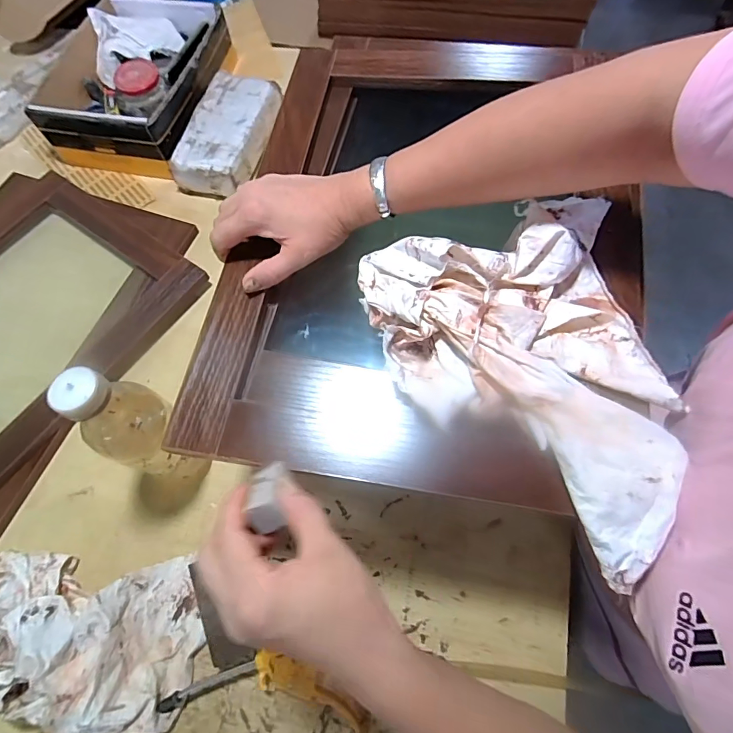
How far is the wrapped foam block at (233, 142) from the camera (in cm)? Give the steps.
Edge pixels: (256, 78), (198, 194)
Actual size ≈ 20.6 cm
Apparent size = sqrt((256 - 198)^2 + (194 - 78)^2) = 130 px
Focal length ≈ 430 px
Distance = focal length * actual size / apparent size = 430 * 20.6 / 130 = 68.1 cm
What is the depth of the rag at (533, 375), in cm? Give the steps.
Edge pixels: (491, 249), (618, 595)
Actual size ≈ 26.2 cm
Apparent size = sqrt((618 - 491)^2 + (595 - 249)^2) = 369 px
Distance = focal length * actual size / apparent size = 430 * 26.2 / 369 = 30.5 cm
